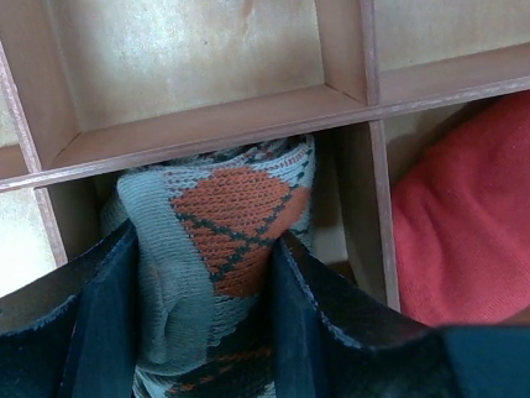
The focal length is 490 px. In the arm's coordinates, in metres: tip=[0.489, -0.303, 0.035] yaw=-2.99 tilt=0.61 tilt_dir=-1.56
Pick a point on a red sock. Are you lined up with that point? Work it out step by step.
Red sock: at (505, 208)
Spot straight below the gripper: (208, 228)
Gap right in the image ≈ 0.082 m
Gap up in the image ≈ 0.013 m
Image right, in the arm's axes = (cos(yaw), sin(yaw)) = (cos(-2.99), sin(-2.99)) = (-0.989, -0.151)
Image up, in the arm's axes = (-sin(yaw), cos(yaw)) = (0.151, -0.989)
Move = gap right × image right + gap up × image up = 0.082 × (-0.989, -0.151) + 0.013 × (0.151, -0.989) = (-0.079, -0.025) m
Target = tip + move = (0.489, -0.303) + (-0.079, -0.025) = (0.410, -0.328) m
Length of the move = √((-0.079)² + (-0.025)²) = 0.083 m
Lined up (within 0.02 m)? 0.083 ≥ 0.02, so no
